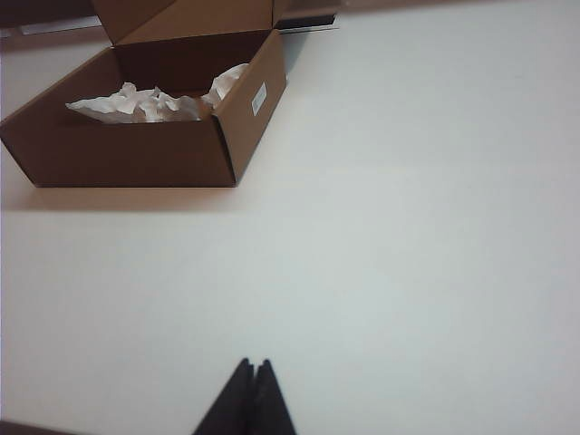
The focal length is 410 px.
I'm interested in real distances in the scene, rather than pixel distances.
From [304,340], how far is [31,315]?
178 millimetres

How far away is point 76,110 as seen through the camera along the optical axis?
0.394 m

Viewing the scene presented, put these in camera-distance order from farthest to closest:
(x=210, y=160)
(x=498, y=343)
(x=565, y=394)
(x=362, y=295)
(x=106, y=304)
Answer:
(x=210, y=160)
(x=106, y=304)
(x=362, y=295)
(x=498, y=343)
(x=565, y=394)

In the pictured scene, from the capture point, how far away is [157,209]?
1.067 ft

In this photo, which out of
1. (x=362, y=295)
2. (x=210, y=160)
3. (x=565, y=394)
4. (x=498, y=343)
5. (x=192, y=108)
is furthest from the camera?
(x=192, y=108)

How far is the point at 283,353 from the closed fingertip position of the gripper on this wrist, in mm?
124

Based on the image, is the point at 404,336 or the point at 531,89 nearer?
the point at 404,336

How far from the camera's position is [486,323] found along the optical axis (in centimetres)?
21.0

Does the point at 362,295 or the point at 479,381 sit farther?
the point at 362,295

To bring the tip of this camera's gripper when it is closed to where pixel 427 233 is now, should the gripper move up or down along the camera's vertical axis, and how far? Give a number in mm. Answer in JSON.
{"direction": "up", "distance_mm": 26}

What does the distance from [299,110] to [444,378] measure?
0.959ft

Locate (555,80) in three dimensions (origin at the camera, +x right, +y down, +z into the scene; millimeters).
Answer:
(236, -123, 375)

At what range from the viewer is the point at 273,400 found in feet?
0.275

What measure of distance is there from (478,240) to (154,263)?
0.686 ft

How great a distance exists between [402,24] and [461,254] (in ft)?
1.324

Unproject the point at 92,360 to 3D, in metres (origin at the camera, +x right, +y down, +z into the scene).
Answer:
(-0.113, 0.080, 0.231)

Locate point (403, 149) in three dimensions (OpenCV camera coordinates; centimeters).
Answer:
(8.8, -5.4, 33.3)

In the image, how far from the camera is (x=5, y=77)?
64.5 cm

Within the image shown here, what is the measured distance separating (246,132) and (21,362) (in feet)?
0.727

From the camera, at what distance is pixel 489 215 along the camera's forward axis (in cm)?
26.4

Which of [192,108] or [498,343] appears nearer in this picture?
[498,343]

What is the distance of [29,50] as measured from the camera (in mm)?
746

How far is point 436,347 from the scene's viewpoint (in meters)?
0.205

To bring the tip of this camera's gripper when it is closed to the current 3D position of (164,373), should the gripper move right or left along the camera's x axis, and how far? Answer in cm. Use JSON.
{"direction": "left", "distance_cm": 6.0}

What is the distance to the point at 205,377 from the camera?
0.212 meters

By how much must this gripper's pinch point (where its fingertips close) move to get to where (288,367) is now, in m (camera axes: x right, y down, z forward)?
(0.006, 0.039, 0.113)

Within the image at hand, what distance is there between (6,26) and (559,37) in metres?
0.980
